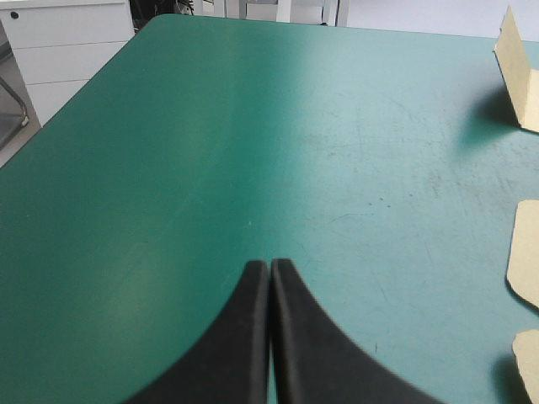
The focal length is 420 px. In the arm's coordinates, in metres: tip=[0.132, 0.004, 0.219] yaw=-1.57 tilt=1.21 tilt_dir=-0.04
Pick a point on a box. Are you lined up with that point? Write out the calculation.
Box: at (527, 252)
Where the gripper would land if it went straight down: below the image
Error right in the image ~ 0.219 m
Error up in the image ~ 0.139 m
Image right, in the arm's axes = (cos(yaw), sin(yaw)) = (cos(-1.57), sin(-1.57)) = (0.001, -1.000)
Image up, in the arm's axes = (-sin(yaw), cos(yaw)) = (1.000, 0.001)
Move = error right * image right + error up * image up = 0.219 * (0.001, -1.000) + 0.139 * (1.000, 0.001) = (0.139, -0.219) m
Target = tip + move = (0.132, 0.004) + (0.139, -0.219) = (0.271, -0.215) m
Distance to move = sqrt(0.139**2 + (-0.219)**2) = 0.259 m
Lined up (within 0.02 m)? 0.259 >= 0.02, so no
